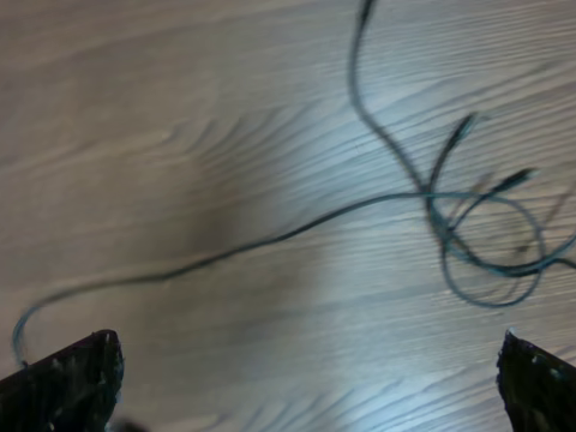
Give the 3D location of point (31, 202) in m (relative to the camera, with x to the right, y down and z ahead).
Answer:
(-0.240, -0.013, 0.383)

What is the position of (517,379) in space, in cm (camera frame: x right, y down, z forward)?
(5.2, 3.7, 8.4)

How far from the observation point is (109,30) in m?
0.367

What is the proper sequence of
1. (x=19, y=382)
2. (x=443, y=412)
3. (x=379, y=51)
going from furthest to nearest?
(x=443, y=412)
(x=379, y=51)
(x=19, y=382)

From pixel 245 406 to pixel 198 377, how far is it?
2.16 inches

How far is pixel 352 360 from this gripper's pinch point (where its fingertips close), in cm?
31.3

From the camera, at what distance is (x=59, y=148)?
377 millimetres

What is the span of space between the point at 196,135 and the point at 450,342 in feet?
1.048

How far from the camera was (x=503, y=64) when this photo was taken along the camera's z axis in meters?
0.353

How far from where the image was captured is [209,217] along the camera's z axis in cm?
37.7

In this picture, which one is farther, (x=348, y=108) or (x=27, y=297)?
(x=27, y=297)

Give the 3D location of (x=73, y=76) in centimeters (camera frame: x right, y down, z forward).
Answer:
(-19.6, -12.9, 37.2)

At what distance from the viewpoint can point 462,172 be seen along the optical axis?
0.363 metres

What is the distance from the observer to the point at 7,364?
1.301 feet

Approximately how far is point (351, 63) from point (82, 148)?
0.862 feet

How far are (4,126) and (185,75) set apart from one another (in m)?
0.174

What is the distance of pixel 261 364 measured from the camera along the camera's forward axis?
38.7cm

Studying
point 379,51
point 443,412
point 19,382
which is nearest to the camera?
point 19,382

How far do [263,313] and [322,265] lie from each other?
74 millimetres

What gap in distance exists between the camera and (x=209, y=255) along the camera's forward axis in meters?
0.380

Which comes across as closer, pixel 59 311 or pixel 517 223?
pixel 517 223

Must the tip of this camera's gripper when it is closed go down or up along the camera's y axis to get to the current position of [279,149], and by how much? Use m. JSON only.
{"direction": "up", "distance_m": 0.096}

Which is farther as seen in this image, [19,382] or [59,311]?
[59,311]

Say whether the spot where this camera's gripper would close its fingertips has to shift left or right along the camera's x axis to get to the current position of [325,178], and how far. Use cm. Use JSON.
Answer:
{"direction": "right", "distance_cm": 3.0}

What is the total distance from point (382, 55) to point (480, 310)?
265 mm

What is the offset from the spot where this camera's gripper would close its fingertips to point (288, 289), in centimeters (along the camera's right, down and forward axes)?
(-0.5, 3.8, 28.4)

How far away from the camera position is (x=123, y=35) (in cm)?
36.7
